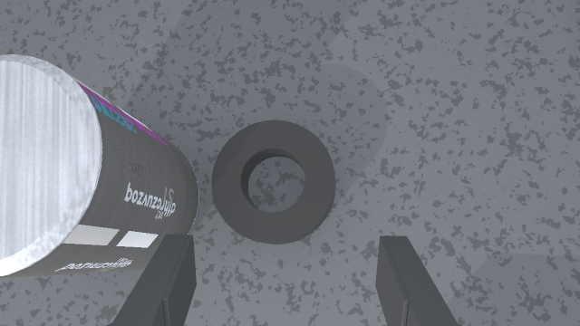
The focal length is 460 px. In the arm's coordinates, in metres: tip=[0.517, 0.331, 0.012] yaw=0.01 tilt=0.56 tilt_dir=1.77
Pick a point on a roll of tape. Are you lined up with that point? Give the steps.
Roll of tape: at (260, 149)
Going straight down, the gripper lands at: (305, 259)
Offset right in the picture: about -0.021 m
Offset up in the picture: about 0.053 m
Picture right, in the arm's axes = (cos(yaw), sin(yaw)) = (cos(0.01), sin(0.01)) = (1.000, 0.010)
Picture up, in the arm's axes = (-sin(yaw), cos(yaw)) = (-0.010, 1.000)
Move = offset right * picture right + offset up * picture up = -0.021 * (1.000, 0.010) + 0.053 * (-0.010, 1.000) = (-0.022, 0.053) m
New position = tip + move = (0.517, 0.331) + (-0.022, 0.053) = (0.495, 0.384) m
Length of the move = sqrt((-0.022)^2 + 0.053^2) = 0.057 m
Lined up (within 0.02 m)? 0.057 >= 0.02, so no
